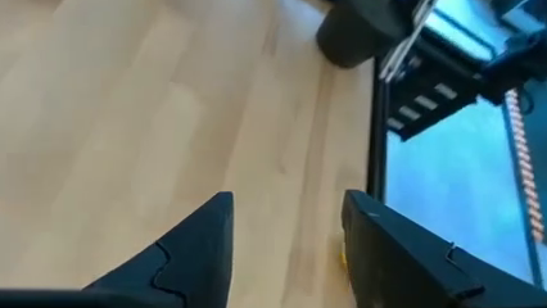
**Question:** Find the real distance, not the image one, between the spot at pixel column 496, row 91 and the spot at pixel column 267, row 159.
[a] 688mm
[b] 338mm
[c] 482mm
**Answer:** [c]

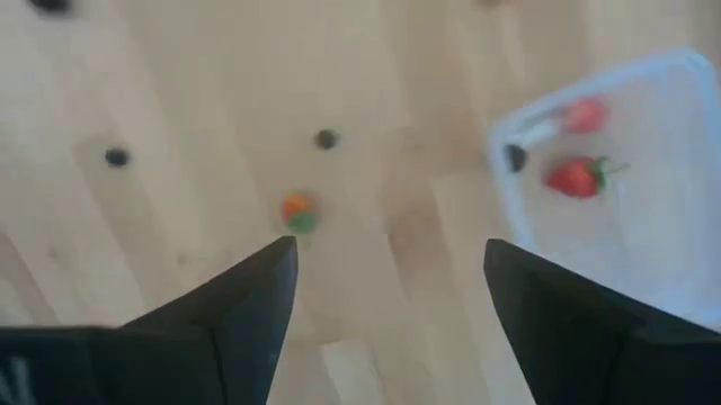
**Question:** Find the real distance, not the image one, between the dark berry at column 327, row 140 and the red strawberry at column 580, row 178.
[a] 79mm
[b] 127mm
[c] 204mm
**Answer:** [c]

